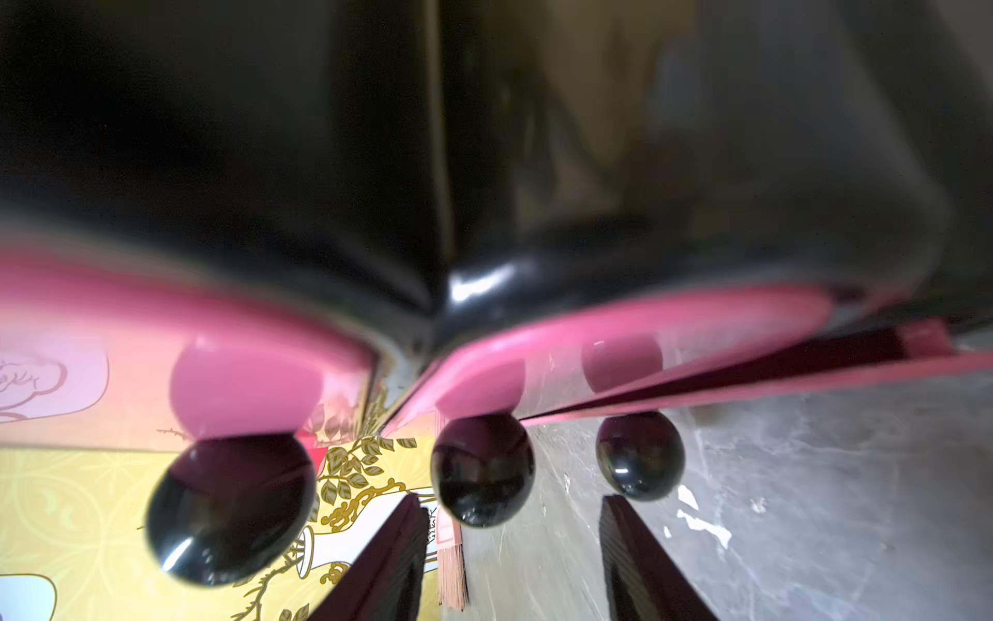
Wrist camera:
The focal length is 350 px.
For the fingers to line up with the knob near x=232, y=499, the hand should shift 0.062 m to the left.
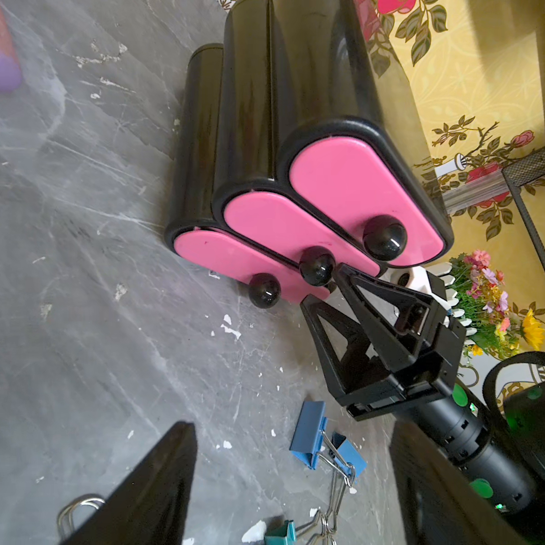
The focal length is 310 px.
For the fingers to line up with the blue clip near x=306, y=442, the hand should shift 0.018 m to the right.
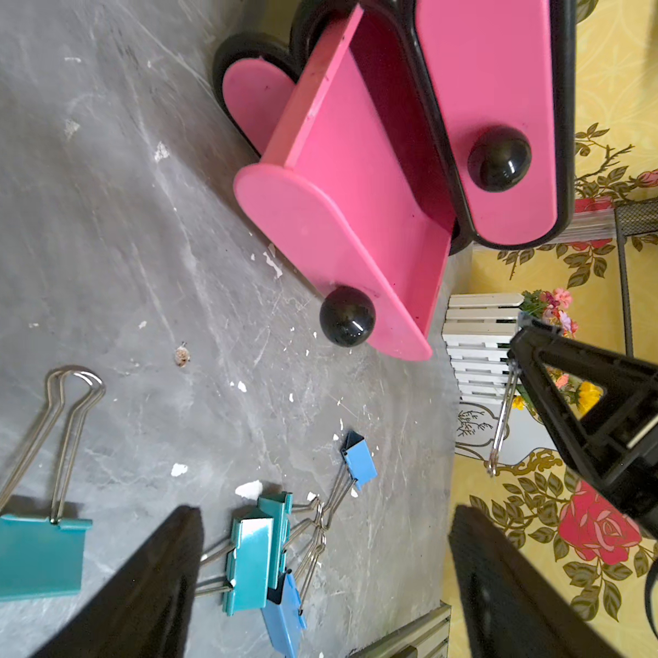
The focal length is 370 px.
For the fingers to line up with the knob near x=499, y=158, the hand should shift 0.091 m to the right.
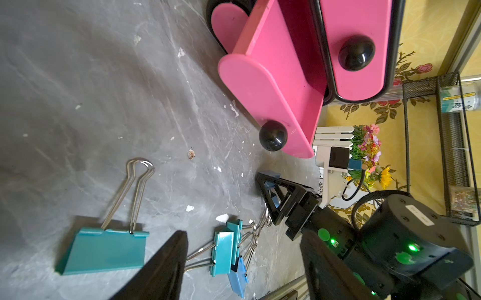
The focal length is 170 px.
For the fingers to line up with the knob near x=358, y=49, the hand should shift 0.110 m to the right.
